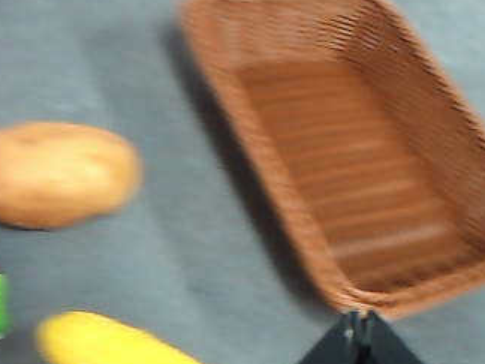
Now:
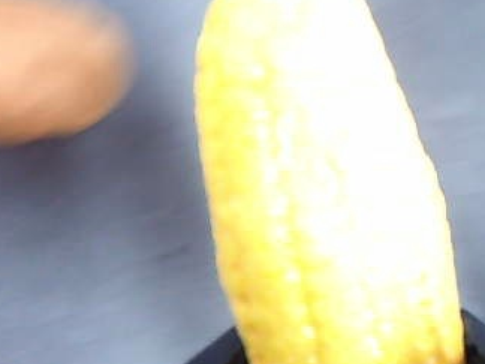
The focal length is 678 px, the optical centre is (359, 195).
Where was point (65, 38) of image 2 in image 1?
[91, 145]
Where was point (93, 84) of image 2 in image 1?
[114, 174]
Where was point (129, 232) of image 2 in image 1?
[152, 283]
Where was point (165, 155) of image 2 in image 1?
[169, 227]
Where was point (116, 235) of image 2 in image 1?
[143, 286]
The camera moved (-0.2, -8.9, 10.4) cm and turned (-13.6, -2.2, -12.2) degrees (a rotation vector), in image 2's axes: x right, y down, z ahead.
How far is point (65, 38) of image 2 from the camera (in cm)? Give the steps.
Same point in image 1: (91, 145)
Lens distortion: small
Without the rotation = (91, 145) rotated by (13.6, 2.2, 12.2) degrees = (141, -76)
Parallax in y = -76 − 38 = -114 px
Pixels from centre = -76 − 195 = -271 px
Depth = (focal length × move down − pixels from centre × move ahead) / parallax = (678 × (-8.9) − (-271) × 10.4) / (-114) = (-6034.2 − (-2818.4)) / (-114) = -3215.8 / (-114) = 28.2 cm
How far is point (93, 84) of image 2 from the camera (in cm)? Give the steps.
Same point in image 1: (114, 174)
Lens distortion: small
Without the rotation = (114, 174) rotated by (13.6, 2.2, 12.2) degrees = (160, -40)
Parallax in y = -40 − 84 = -124 px
Pixels from centre = -40 − 195 = -235 px
Depth = (focal length × move down − pixels from centre × move ahead) / parallax = (678 × (-8.9) − (-235) × 10.4) / (-124) = (-6034.2 − (-2444)) / (-124) = -3590.2 / (-124) = 29.0 cm
